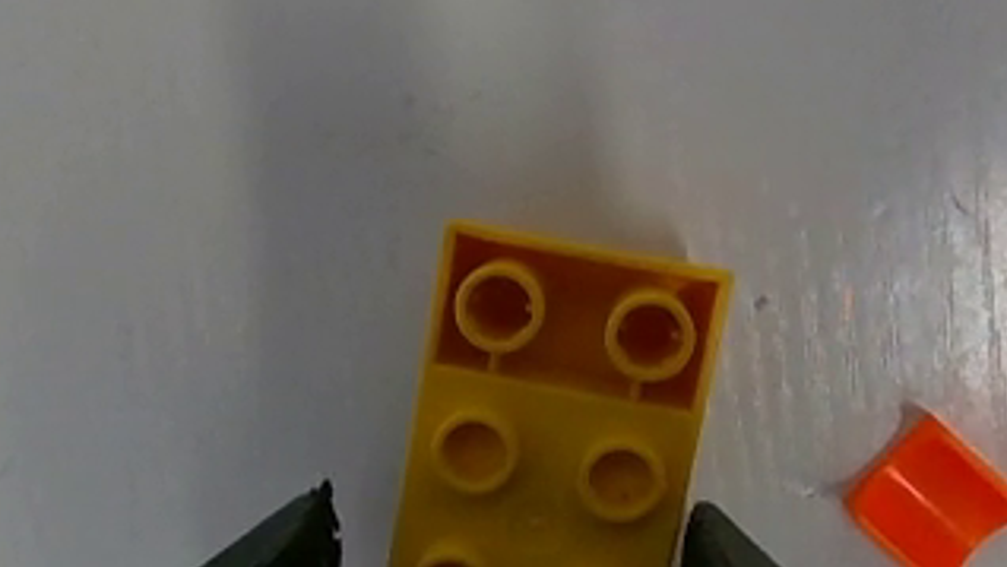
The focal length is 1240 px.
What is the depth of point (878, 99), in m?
0.145
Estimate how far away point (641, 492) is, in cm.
13.6
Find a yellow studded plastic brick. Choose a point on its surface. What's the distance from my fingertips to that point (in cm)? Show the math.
Where the fingertips would meet: pixel (503, 526), depth ≈ 14.9 cm
Yellow studded plastic brick: pixel (568, 356), depth ≈ 13.6 cm
Ahead = object depth − fingertip depth = 13.6 − 14.9 = -1.3 cm
Right of the fingertips ≈ 0.8 cm
Down from the fingertips ≈ -2.0 cm
Total distance = √(ahead² + right² + down²) = √((-1.3)² + 0.8² + (-2.0)²) = 2.5 cm
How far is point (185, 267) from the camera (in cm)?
15.3
